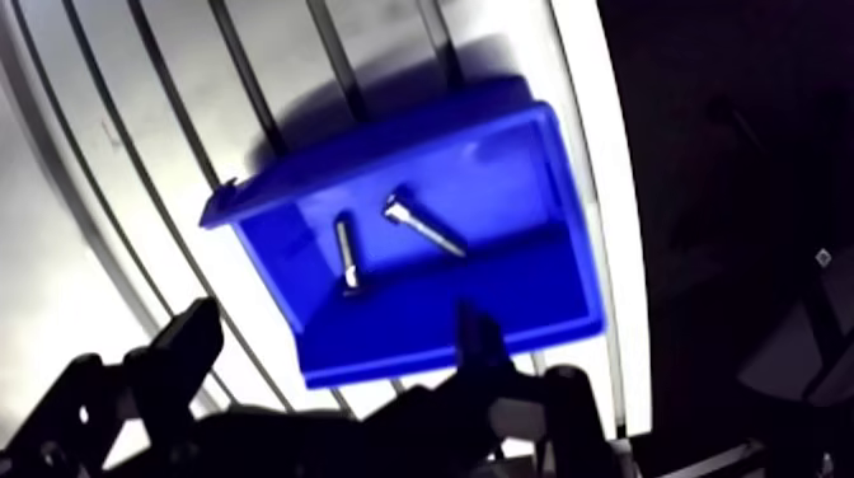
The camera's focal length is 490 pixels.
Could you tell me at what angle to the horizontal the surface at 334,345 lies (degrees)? roughly 85 degrees
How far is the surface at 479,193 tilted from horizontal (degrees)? roughly 1 degree
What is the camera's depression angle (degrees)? roughly 59 degrees
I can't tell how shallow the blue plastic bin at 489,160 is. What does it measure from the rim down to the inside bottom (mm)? roughly 72 millimetres
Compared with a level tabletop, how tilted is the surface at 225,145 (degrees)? roughly 0 degrees
